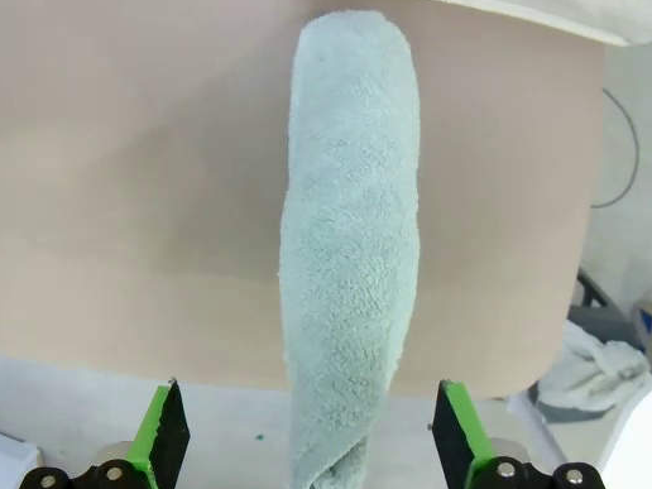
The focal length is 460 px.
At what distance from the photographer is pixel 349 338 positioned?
146 mm

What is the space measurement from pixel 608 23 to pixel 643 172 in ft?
4.05

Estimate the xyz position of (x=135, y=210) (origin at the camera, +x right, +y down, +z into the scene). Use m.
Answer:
(-0.135, -0.026, 0.308)

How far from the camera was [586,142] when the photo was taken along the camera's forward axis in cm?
30.0

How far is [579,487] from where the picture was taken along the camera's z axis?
8.2 centimetres

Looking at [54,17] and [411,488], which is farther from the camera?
[411,488]

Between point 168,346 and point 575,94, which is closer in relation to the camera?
point 575,94

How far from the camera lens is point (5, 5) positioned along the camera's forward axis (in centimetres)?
26.1

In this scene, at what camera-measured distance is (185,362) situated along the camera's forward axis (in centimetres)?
34.1

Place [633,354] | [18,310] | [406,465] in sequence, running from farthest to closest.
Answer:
1. [406,465]
2. [633,354]
3. [18,310]

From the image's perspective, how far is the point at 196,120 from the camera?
0.29 m

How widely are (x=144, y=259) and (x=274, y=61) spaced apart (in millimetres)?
168

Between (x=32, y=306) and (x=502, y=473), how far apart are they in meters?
0.37

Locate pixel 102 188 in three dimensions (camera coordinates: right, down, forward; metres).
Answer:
(-0.160, -0.042, 0.303)

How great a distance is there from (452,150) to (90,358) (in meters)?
0.33

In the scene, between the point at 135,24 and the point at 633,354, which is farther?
the point at 633,354

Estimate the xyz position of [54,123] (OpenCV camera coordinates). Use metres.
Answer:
(-0.198, -0.092, 0.289)

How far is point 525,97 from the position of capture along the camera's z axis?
292 mm

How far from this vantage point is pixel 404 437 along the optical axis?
55.09 inches

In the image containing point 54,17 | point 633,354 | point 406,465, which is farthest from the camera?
point 406,465

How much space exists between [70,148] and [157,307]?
137 mm

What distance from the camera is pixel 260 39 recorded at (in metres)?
0.28

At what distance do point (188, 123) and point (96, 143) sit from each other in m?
0.07
